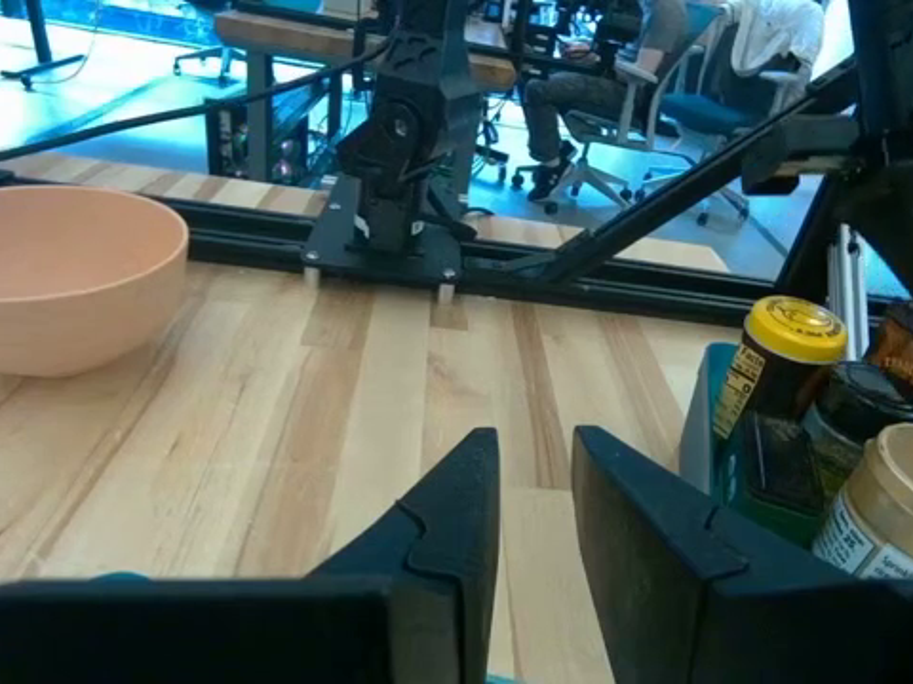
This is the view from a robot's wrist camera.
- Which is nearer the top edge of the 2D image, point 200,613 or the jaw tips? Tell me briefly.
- The jaw tips are nearer the top of the 2D image than point 200,613.
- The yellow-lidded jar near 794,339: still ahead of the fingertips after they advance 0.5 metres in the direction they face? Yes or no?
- No
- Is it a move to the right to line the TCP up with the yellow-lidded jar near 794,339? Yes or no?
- Yes
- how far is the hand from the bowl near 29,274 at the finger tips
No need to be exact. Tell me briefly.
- 0.41 metres, roughly.
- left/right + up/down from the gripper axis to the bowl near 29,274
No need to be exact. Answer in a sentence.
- Aligning the claw with the bowl near 29,274 in the gripper's frame takes 0.30 metres left and 0.03 metres down.
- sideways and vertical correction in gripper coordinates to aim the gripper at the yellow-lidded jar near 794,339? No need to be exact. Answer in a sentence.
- It's 0.14 metres right and 0.05 metres down in the gripper's frame.
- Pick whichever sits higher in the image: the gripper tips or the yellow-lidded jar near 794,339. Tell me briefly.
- The yellow-lidded jar near 794,339 is higher in the image.
